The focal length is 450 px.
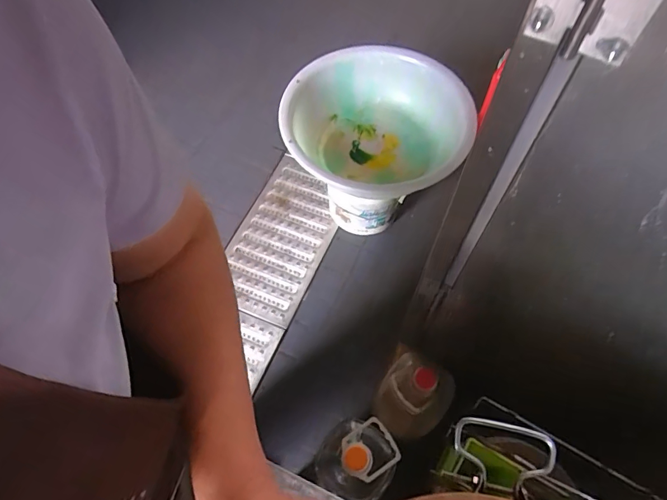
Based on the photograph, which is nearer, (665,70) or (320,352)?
(665,70)

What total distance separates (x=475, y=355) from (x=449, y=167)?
1.467 feet

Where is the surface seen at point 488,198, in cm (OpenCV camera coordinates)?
(20.8, -7.0, 60.0)

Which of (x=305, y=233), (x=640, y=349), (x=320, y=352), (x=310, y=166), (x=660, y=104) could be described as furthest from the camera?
(x=305, y=233)

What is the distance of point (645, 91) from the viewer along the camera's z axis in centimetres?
37.6

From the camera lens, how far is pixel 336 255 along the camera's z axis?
1.48 meters

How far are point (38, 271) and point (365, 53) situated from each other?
1.32 meters

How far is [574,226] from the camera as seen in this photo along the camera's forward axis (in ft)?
1.70

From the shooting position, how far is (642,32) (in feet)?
1.12

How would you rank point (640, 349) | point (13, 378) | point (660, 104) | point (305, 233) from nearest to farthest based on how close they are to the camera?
1. point (13, 378)
2. point (660, 104)
3. point (640, 349)
4. point (305, 233)

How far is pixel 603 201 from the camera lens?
47.6cm

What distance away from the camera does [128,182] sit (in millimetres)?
230

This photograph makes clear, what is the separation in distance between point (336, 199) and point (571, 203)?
0.87 meters

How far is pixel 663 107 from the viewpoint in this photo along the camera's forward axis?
1.244 ft

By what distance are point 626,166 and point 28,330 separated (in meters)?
0.50

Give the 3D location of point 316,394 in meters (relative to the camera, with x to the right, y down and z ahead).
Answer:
(-0.048, 0.416, 1.283)

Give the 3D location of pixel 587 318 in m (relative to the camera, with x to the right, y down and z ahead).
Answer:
(0.374, 0.101, 0.657)

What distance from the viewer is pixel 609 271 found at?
1.787 ft

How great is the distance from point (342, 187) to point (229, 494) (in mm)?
862

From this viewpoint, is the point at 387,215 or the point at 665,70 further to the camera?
the point at 387,215

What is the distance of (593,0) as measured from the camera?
0.34 m

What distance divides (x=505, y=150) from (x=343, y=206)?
0.83 meters

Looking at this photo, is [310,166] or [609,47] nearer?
[609,47]
